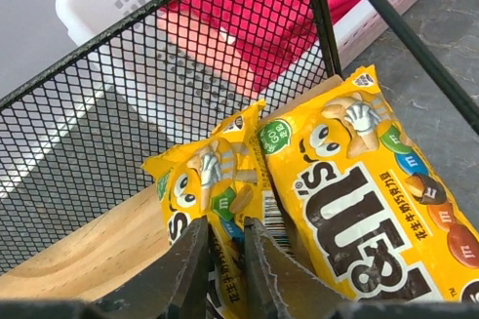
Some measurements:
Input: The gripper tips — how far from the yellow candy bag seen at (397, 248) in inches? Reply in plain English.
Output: Estimated at 2.3 inches.
